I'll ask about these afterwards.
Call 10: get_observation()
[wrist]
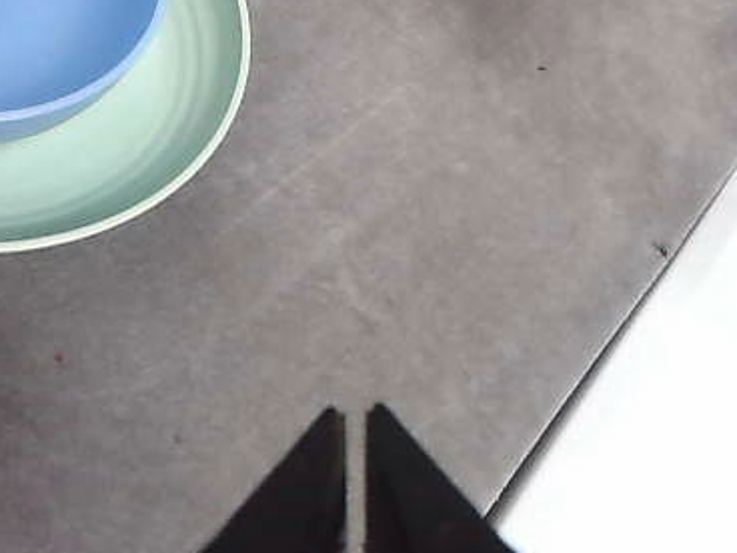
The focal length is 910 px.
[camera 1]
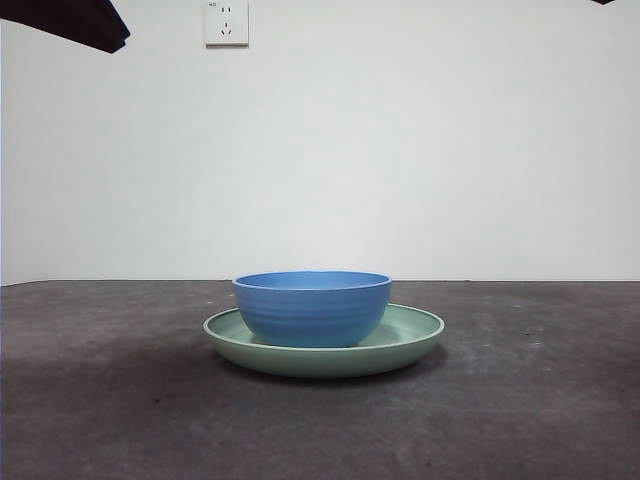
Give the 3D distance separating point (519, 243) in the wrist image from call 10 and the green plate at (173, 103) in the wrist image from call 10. 6.4 inches
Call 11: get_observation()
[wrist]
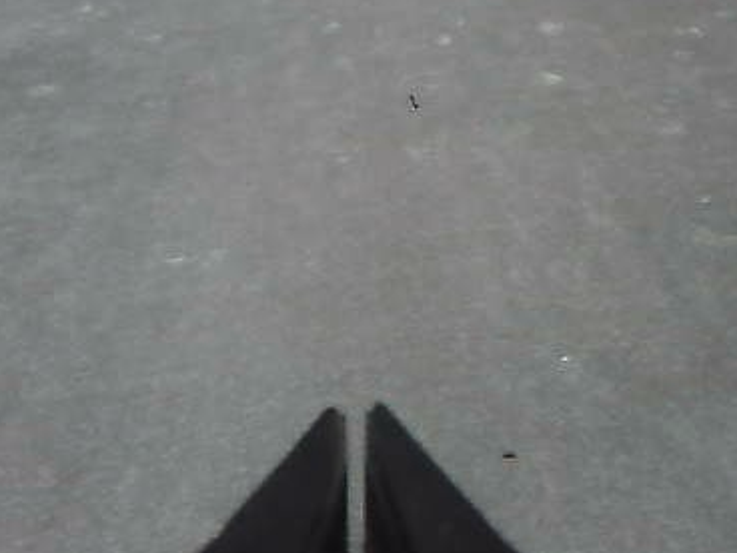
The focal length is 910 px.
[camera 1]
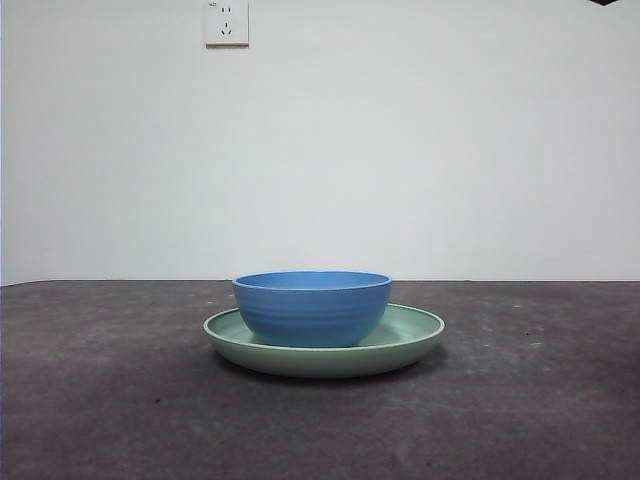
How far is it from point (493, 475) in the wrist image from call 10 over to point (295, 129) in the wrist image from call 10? 6.3 inches
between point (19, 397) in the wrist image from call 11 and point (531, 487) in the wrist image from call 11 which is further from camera point (19, 397) in the wrist image from call 11
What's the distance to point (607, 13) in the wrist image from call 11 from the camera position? 21.7 inches
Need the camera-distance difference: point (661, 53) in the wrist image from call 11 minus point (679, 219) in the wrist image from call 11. 5.1 inches
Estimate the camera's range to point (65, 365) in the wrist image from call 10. 11.9 inches
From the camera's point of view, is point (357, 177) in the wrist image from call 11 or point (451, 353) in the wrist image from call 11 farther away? point (357, 177) in the wrist image from call 11
